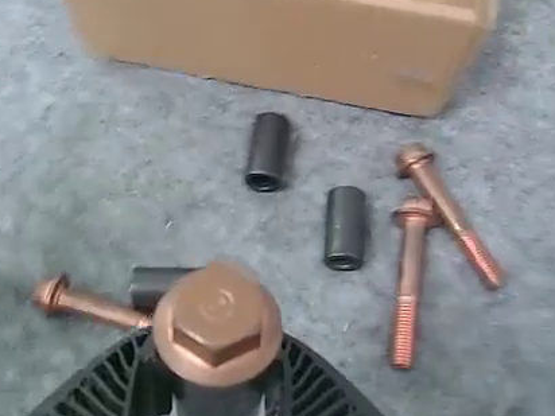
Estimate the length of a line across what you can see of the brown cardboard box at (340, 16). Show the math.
Real span ≈ 19.5 cm
Edges: (70, 16), (496, 16)
Span in pixels = 496 - 70 = 426 px
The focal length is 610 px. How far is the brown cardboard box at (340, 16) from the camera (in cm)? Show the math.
Depth = focal length × real span / span in pixels = 610 × 19.5 / 426 = 27.9 cm
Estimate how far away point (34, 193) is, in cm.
28.8
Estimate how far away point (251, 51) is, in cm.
28.7
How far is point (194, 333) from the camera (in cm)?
10.8
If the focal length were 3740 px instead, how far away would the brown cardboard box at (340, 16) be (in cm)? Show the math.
Depth = focal length × real span / span in pixels = 3740 × 19.5 / 426 = 171.2 cm
